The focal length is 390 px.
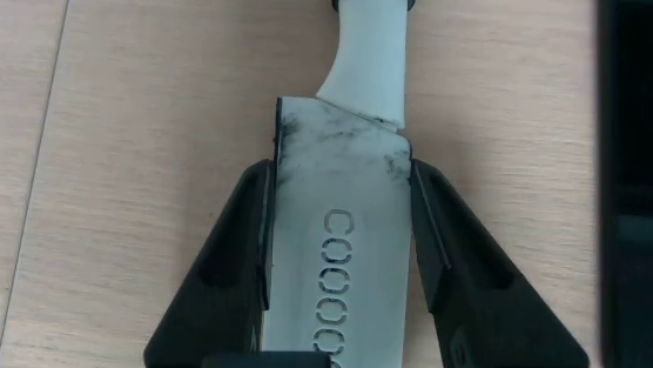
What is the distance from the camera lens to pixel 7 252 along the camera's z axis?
0.12 metres

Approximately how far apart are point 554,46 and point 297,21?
3.74 inches

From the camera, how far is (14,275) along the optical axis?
4.84 inches

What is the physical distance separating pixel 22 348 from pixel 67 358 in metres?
0.01

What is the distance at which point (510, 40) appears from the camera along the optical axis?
14.1cm

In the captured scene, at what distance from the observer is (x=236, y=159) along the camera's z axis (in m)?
0.13

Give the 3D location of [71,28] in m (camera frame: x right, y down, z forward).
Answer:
(-0.096, -0.058, 0.138)

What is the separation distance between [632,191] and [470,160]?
0.06 metres

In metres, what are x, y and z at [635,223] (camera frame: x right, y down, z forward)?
(0.106, 0.014, 0.134)

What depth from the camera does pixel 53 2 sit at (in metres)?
0.14

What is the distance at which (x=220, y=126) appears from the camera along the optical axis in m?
0.13

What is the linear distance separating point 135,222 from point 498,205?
0.12m

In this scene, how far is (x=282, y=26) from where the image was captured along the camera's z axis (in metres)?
0.14

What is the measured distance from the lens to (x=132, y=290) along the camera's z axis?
0.404 ft
